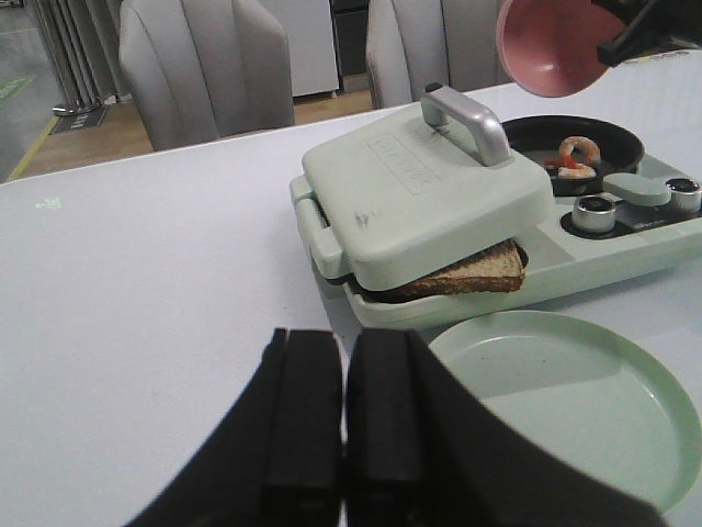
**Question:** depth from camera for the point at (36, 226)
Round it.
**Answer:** 27 in or so.

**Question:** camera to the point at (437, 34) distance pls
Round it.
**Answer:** About 54 in.

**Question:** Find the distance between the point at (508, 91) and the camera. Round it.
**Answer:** Looks like 37 in.

